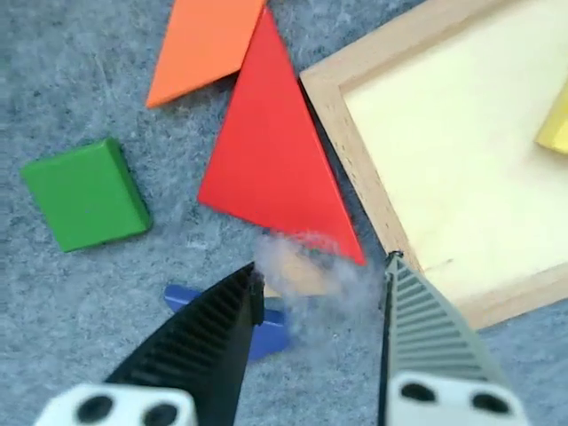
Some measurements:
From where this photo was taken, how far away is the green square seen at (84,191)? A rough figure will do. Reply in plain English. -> The depth of the green square seen at (84,191) is 14 cm.
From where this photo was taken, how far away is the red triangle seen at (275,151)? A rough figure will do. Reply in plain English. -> The depth of the red triangle seen at (275,151) is 14 cm.
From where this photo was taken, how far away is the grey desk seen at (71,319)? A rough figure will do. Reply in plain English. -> The depth of the grey desk seen at (71,319) is 18 cm.
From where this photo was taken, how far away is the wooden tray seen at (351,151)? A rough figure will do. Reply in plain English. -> The depth of the wooden tray seen at (351,151) is 14 cm.
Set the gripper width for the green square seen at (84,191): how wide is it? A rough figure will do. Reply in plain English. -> A gripper closing on the green square seen at (84,191) needs an opening of about 4 cm.
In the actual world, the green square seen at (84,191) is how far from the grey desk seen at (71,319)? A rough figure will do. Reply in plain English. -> The Euclidean distance from the green square seen at (84,191) to the grey desk seen at (71,319) measures 7 cm.
